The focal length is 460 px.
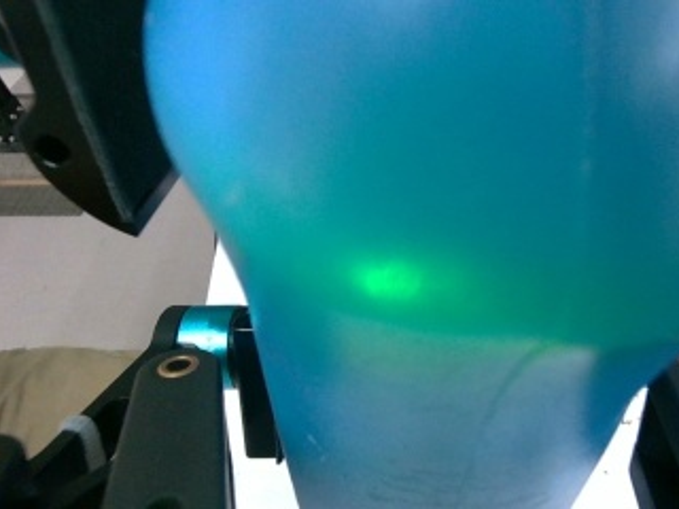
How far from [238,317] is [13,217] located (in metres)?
1.531

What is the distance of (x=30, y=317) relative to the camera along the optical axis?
1.106 metres

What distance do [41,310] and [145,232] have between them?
30.5 cm

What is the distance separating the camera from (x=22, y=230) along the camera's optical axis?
129.3 cm

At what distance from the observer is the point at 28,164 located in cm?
145.4

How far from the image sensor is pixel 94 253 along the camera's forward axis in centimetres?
122.5

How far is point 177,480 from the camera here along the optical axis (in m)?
0.051

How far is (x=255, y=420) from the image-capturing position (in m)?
0.092

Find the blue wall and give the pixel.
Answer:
[484,213]

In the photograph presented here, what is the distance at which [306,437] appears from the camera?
71 millimetres

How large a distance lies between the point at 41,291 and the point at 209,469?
131.2 centimetres

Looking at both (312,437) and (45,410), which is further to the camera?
(45,410)

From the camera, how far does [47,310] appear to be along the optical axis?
111.5 centimetres

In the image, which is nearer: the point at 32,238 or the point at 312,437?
the point at 312,437

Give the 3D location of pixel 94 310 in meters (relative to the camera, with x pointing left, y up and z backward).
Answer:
(0.574, -0.132, -1.106)

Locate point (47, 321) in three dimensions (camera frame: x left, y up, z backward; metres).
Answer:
(0.675, -0.155, -1.094)

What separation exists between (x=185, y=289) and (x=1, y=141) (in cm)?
95.8

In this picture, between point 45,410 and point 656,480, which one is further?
point 45,410
